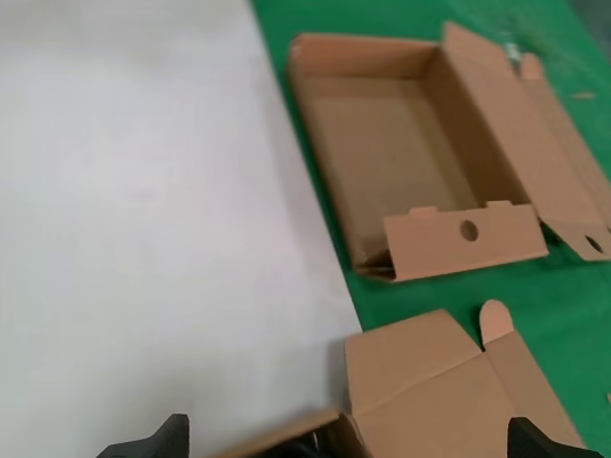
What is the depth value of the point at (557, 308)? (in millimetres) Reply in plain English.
The point at (557, 308) lies at roughly 439 mm from the camera.
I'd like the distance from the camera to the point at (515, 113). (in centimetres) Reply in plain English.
The point at (515, 113) is at a depth of 52.5 cm.
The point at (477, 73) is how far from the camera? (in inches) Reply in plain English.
Along the camera's viewing axis, the point at (477, 73) is 20.4 in out.
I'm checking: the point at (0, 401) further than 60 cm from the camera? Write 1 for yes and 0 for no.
0
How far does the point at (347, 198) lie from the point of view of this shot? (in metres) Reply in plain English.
The point at (347, 198) lies at roughly 0.422 m from the camera.
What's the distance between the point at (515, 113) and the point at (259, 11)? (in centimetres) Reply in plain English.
The point at (515, 113) and the point at (259, 11) sit about 32.1 cm from each other.
